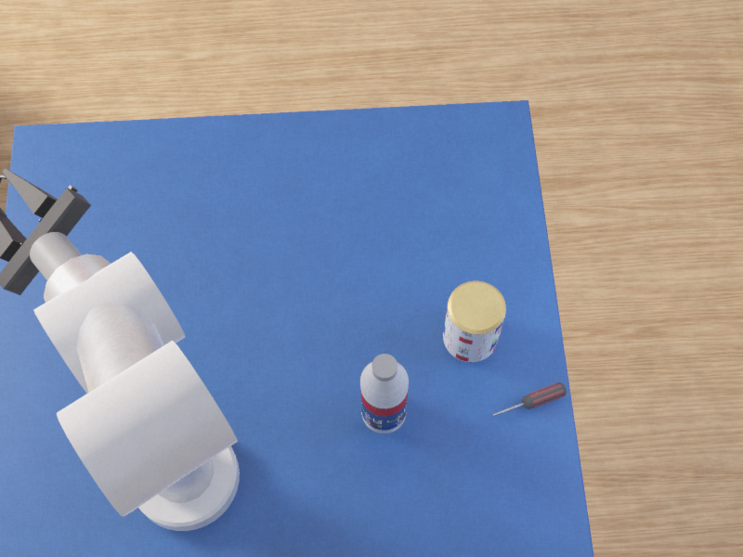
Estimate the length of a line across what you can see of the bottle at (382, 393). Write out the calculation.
Real size ≈ 5.5 cm
Edges: (361, 393), (407, 393)
Apparent size = 407 - 361 = 46 px
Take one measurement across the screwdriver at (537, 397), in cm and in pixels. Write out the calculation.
Real size ≈ 10.2 cm
Edges: (492, 415), (564, 388)
Apparent size = √((564 - 492)² + (415 - 388)²) = 77 px
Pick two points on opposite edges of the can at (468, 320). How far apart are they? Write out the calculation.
Real size ≈ 7.0 cm
Edges: (446, 316), (501, 327)
Apparent size = √((501 - 446)² + (327 - 316)²) = 56 px
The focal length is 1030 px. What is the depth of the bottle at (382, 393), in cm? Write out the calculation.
Distance = focal length × real size / apparent size = 1030 × 5.5 / 46 = 123.2 cm
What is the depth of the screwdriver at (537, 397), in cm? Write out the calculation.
Distance = focal length × real size / apparent size = 1030 × 10.2 / 77 = 136.4 cm
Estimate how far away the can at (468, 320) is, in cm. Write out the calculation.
Distance = focal length × real size / apparent size = 1030 × 7.0 / 56 = 128.8 cm
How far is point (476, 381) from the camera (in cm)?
138.4
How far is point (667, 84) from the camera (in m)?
2.66
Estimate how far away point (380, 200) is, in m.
1.50
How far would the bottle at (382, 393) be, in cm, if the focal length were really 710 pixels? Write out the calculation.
Distance = focal length × real size / apparent size = 710 × 5.5 / 46 = 84.9 cm
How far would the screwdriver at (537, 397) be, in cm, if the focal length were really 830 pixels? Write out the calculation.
Distance = focal length × real size / apparent size = 830 × 10.2 / 77 = 109.9 cm
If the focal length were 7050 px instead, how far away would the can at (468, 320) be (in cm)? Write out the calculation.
Distance = focal length × real size / apparent size = 7050 × 7.0 / 56 = 881.2 cm
